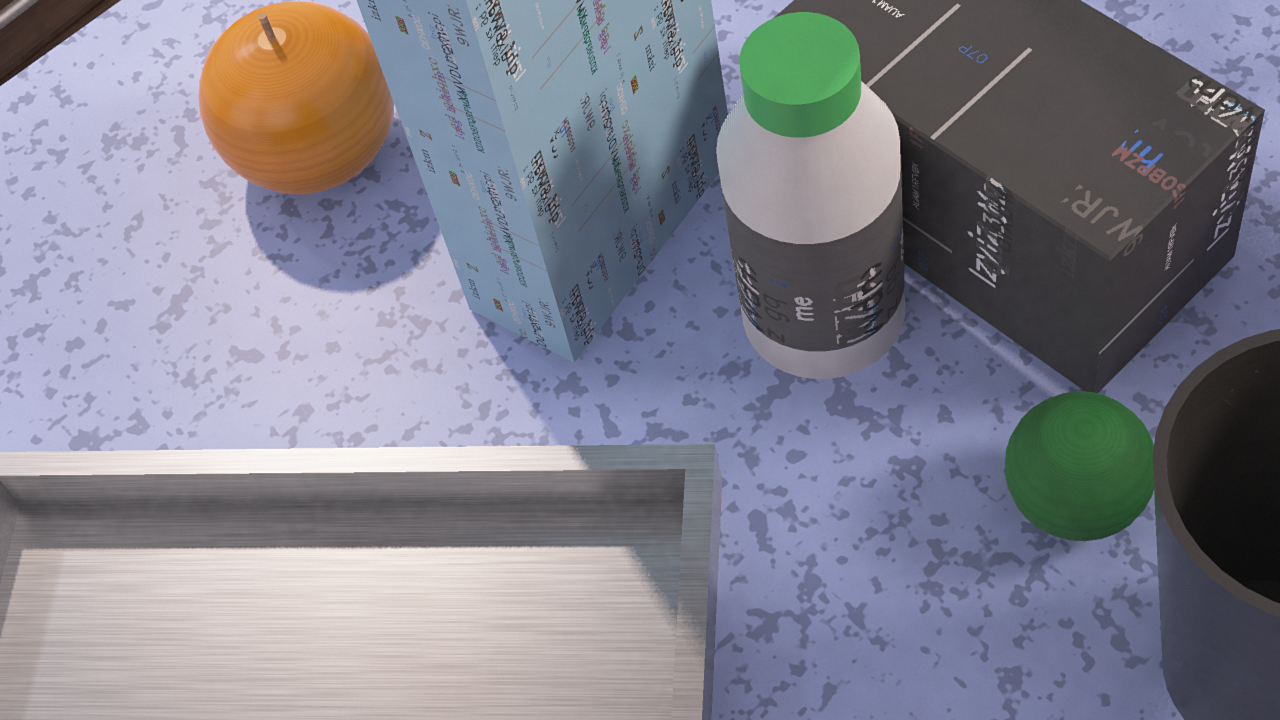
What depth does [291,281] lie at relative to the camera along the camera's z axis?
621 millimetres

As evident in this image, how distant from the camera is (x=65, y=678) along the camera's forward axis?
0.553m

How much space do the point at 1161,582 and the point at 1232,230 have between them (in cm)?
14.2

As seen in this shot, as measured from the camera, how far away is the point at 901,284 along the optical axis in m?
0.565

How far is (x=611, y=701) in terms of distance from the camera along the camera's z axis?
1.733 feet

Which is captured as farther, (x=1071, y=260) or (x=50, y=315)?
(x=50, y=315)

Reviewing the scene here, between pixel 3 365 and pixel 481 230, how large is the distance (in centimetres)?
17.1

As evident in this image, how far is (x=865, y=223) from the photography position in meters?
0.520

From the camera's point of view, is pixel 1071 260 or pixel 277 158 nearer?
pixel 1071 260

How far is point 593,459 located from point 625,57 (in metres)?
0.110

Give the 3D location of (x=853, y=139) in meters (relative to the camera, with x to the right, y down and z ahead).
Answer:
(0.054, -0.056, 0.503)

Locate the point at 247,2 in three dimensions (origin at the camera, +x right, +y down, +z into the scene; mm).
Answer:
(-136, -124, 688)

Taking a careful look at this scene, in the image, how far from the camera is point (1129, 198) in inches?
20.20

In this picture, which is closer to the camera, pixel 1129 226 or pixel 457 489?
pixel 1129 226

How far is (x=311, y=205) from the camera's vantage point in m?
0.636

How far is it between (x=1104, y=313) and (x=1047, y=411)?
0.101ft

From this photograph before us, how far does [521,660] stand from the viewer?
53.8 cm
